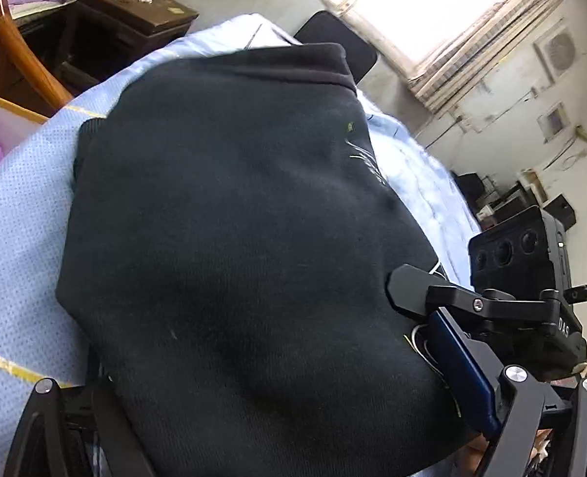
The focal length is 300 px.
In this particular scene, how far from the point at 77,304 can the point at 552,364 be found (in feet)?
0.716

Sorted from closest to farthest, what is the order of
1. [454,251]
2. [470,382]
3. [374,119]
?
[470,382] < [454,251] < [374,119]

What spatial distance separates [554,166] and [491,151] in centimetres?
61.8

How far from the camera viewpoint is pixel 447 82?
1252mm

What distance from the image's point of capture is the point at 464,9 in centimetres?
106.4

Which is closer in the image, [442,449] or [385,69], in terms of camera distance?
[442,449]

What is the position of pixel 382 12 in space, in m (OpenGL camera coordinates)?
(0.435, 1.165, -1.167)

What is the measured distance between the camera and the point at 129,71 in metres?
0.204

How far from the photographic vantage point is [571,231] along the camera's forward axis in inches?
52.30

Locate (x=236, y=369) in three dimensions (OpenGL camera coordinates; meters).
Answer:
(-0.016, -0.037, -0.077)

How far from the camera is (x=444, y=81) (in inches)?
49.48

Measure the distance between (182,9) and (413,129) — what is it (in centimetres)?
147.2

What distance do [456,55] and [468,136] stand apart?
0.640 m

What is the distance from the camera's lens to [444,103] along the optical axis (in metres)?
1.348

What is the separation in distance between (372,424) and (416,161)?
828 mm

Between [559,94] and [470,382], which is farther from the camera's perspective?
[559,94]

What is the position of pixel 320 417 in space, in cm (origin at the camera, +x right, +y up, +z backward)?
(0.7, -5.1, -7.4)

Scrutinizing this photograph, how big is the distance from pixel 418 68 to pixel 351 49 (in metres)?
0.394

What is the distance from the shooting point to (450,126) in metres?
1.591

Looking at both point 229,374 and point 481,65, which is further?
point 481,65

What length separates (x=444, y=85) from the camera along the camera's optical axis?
1267 mm

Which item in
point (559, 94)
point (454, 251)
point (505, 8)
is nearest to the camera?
point (454, 251)

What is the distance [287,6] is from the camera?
1176 millimetres
